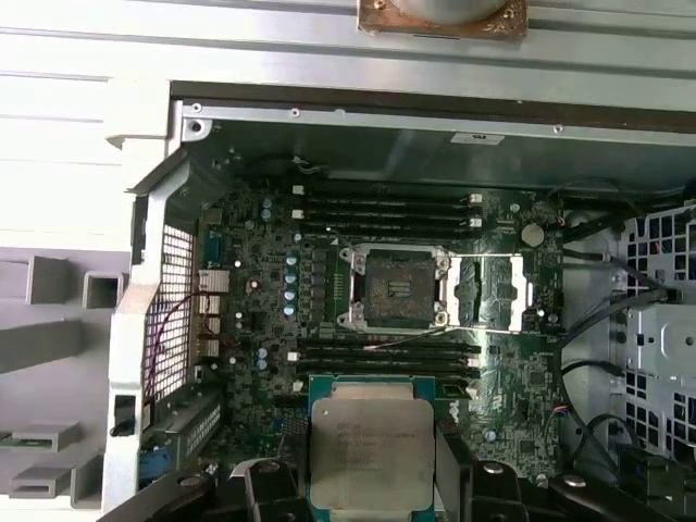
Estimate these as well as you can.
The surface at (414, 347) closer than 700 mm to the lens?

Yes.

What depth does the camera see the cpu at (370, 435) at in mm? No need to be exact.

149

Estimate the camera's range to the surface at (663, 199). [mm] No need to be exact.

368

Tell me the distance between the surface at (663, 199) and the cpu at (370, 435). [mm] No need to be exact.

364

